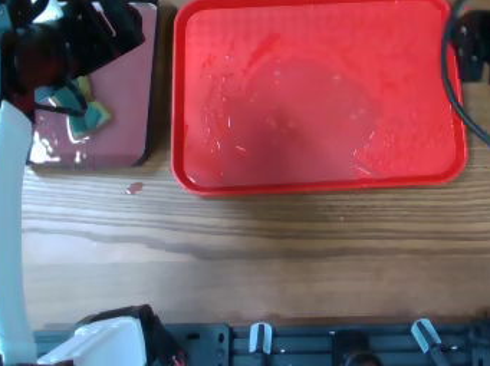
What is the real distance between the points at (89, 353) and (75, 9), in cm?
31.6
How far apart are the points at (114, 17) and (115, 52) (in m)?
0.038
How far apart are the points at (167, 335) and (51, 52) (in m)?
0.353
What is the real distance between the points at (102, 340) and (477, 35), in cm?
43.4
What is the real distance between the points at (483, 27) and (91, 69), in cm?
37.7
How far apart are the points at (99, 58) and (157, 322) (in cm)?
29.1
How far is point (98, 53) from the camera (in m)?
0.640
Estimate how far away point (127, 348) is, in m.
0.642
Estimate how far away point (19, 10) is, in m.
0.542
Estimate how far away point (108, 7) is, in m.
0.656
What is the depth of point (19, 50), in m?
0.485
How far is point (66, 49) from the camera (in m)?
0.602
